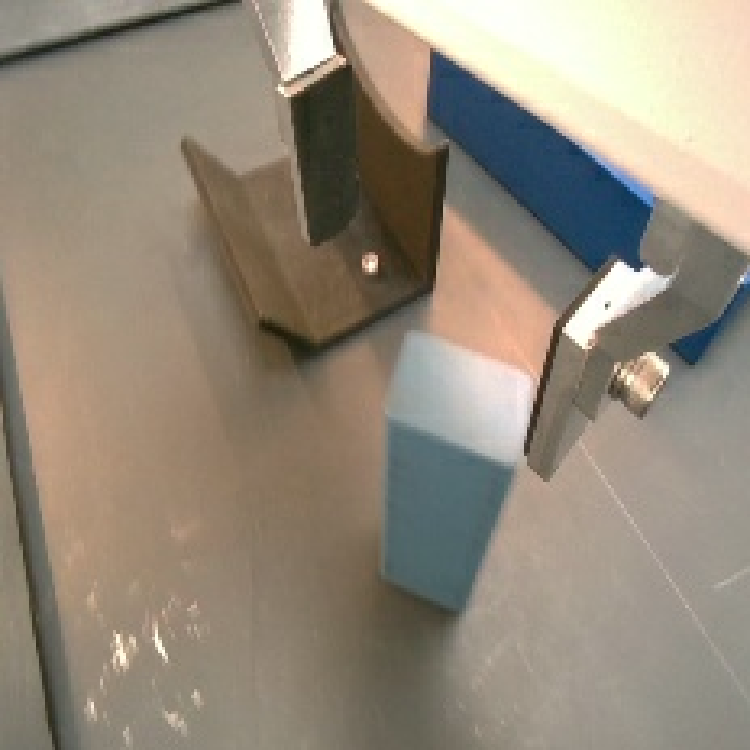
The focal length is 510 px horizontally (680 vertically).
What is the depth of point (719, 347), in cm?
29.5
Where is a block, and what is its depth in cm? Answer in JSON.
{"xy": [454, 418], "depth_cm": 14.5}
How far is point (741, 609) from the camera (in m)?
0.23
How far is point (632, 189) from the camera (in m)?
0.28
